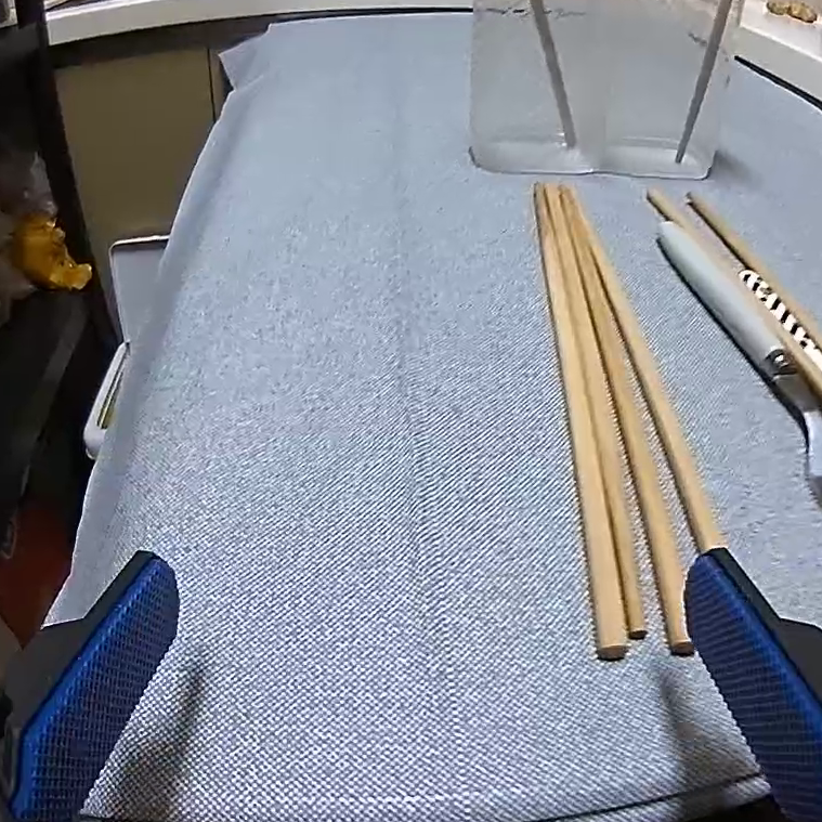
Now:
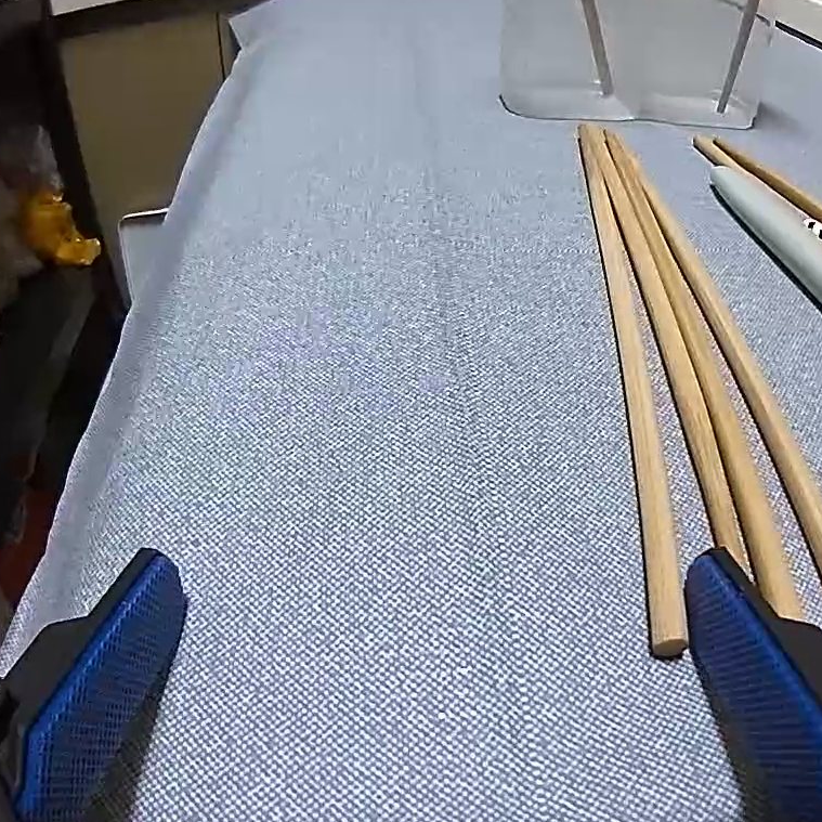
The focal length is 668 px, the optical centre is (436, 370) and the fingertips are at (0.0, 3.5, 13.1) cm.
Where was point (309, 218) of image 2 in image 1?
[289, 275]
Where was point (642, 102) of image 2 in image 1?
[603, 154]
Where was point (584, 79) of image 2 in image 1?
[548, 132]
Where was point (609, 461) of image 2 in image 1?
[536, 495]
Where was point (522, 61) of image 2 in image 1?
[490, 114]
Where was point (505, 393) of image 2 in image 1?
[449, 437]
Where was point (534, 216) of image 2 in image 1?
[489, 273]
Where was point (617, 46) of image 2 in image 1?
[580, 101]
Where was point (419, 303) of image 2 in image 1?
[381, 357]
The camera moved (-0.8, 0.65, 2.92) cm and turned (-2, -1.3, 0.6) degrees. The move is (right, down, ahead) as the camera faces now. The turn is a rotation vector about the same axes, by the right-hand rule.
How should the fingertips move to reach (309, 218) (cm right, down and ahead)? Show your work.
Match in image 1: (289, 275)
Lens distortion: too large to triangulate
Estimated depth ≈ 22.4 cm
Right of the camera ≈ -4.4 cm
Down from the camera ≈ -5.3 cm
From the fingertips = (right, down, depth) - fingertips = (-4.4, -5.3, 22.4) - (0.0, 3.5, 13.1) = (-4.4, -8.8, 9.3) cm
Between the fingers? no
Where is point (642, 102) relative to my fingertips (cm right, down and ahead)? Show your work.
Match in image 1: (603, 154)
Lens distortion: too large to triangulate
Estimated depth ≈ 30.9 cm
Right of the camera ≈ 10.5 cm
Down from the camera ≈ -13.6 cm
From the fingertips = (right, down, depth) - fingertips = (10.5, -13.6, 30.9) - (0.0, 3.5, 13.1) = (10.5, -17.1, 17.8) cm
Between the fingers? no
